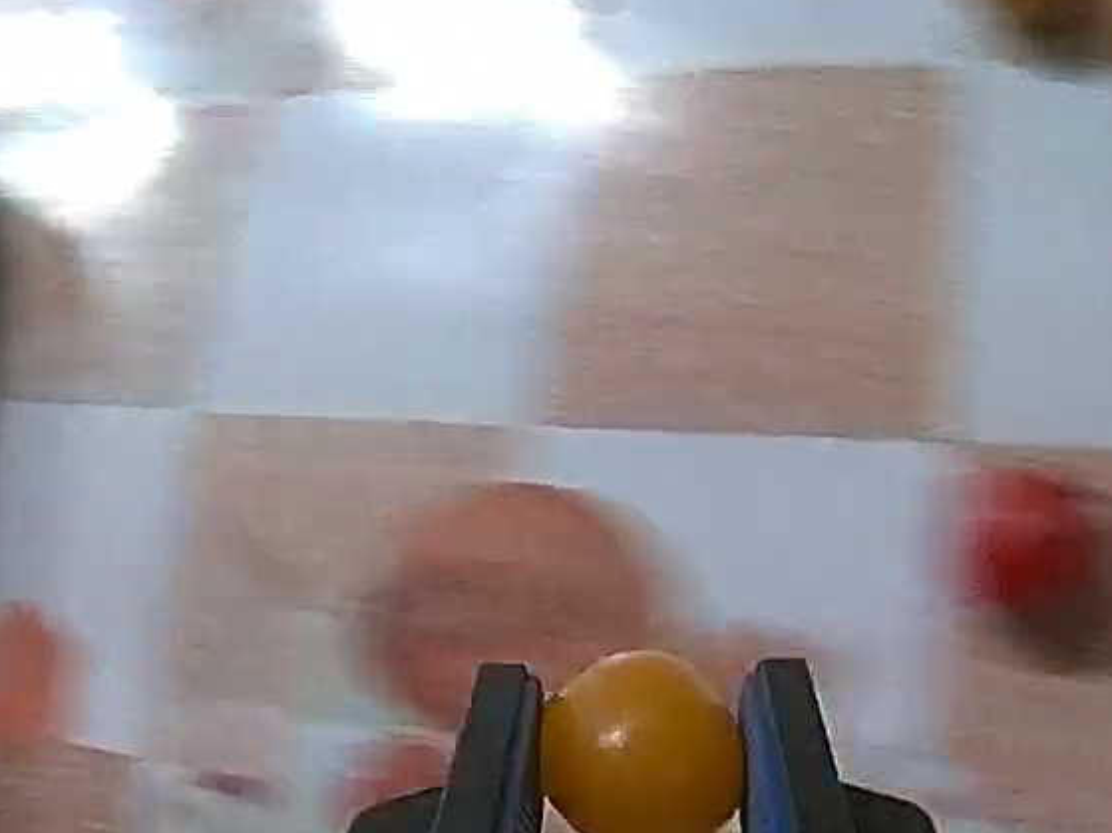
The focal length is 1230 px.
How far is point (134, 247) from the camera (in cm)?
22.9
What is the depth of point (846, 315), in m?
0.186
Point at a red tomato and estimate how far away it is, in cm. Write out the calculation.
Pixel: (1033, 531)
Edges: (1030, 468), (1030, 615)
Size in the image = 615 - 468 = 147 px
Actual size: about 2.0 cm
Distance from the camera = focal length * actual size / size in the image = 1230 * 2.0 / 147 = 16.7 cm
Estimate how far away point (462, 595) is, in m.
0.190
